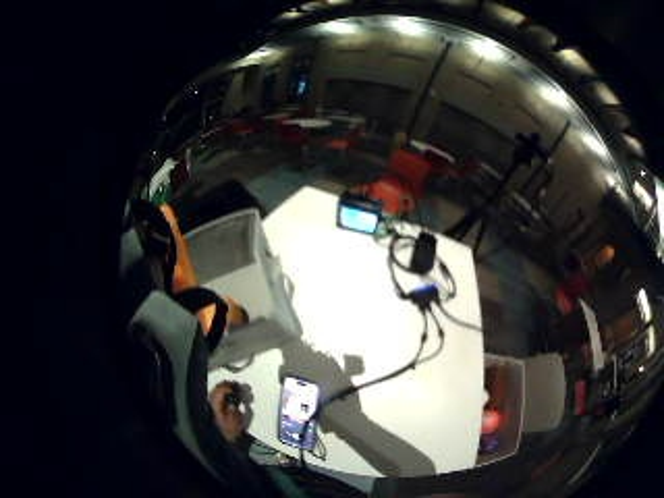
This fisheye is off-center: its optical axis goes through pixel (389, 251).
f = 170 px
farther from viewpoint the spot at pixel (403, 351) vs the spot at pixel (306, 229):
The spot at pixel (306, 229).
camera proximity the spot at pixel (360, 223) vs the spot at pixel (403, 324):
The spot at pixel (403, 324).
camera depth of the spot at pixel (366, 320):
38 cm.
